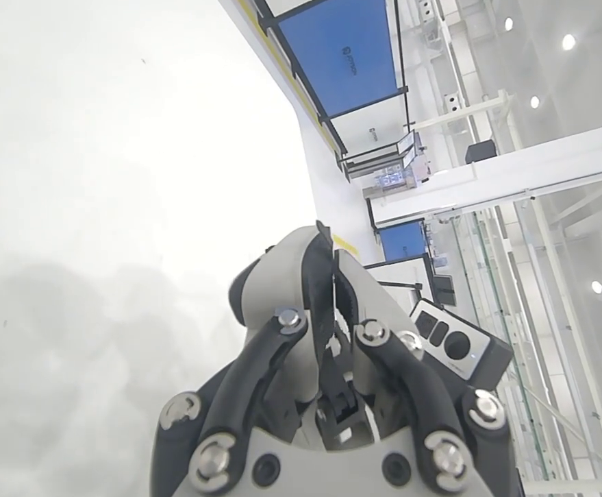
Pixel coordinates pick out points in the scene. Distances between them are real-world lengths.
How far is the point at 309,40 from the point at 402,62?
923mm

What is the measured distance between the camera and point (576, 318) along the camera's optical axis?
445.3cm

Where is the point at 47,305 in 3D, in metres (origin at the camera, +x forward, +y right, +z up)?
(0.178, -0.133, -0.030)

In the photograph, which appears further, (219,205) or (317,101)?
(317,101)

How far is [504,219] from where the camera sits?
5.24 meters

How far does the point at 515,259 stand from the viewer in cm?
509.5

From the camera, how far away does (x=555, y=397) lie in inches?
180.76

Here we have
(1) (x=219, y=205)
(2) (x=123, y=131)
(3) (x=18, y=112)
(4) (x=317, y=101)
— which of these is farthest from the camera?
(4) (x=317, y=101)

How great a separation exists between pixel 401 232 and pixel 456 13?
429.8cm

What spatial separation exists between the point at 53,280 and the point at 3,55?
128mm

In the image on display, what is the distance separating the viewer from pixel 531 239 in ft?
16.08

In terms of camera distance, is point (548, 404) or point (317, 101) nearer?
point (317, 101)

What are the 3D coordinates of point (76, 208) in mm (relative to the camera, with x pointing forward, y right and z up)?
(204, -137, 24)

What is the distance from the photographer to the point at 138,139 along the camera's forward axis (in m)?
0.26

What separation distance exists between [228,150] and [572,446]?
260.89 inches

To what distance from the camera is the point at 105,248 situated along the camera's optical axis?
0.707 feet

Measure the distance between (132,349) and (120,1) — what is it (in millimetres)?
284

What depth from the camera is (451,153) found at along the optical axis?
17.547 feet

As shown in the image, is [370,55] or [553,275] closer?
[370,55]

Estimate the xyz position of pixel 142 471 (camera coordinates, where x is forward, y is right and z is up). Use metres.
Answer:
(0.197, -0.096, -0.135)

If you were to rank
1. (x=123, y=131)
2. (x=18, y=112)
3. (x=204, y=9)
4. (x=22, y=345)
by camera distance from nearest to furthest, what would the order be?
(x=22, y=345)
(x=18, y=112)
(x=123, y=131)
(x=204, y=9)

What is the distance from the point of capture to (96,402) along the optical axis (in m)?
0.19

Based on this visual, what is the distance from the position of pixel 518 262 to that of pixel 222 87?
20.070 ft
